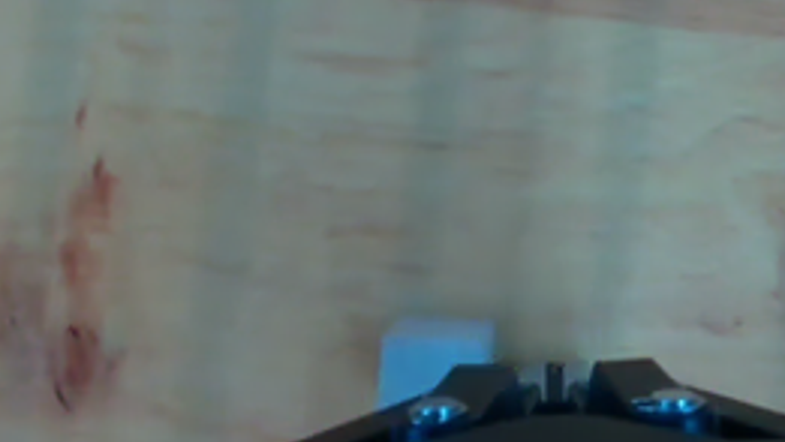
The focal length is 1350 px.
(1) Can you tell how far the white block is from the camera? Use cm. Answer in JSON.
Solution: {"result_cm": 27.9}
